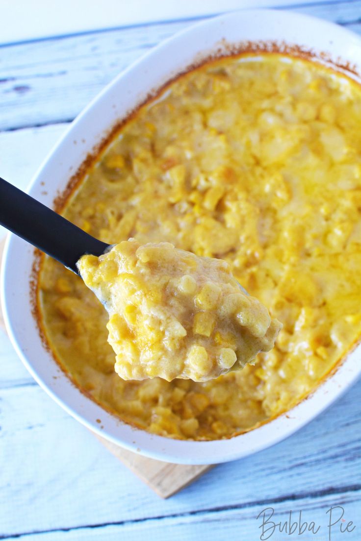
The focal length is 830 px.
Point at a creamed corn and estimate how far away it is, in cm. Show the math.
Position in the image: (176, 313)
Endpoints: (78, 268), (268, 350)
Apparent size = √((268 − 78)² + (350 − 268)²) = 207 px
Real size ≈ 9.2 cm
Distance = focal length × real size / apparent size = 830 × 9.2 / 207 = 36.9 cm
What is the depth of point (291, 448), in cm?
48.2
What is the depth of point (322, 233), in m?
0.47
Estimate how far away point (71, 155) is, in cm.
46.5
